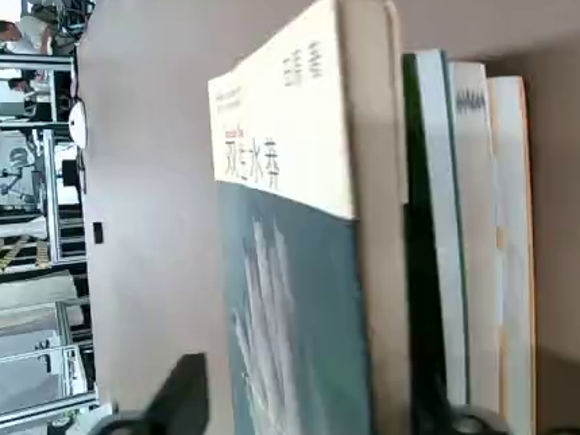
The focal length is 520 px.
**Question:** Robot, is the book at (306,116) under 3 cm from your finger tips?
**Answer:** no

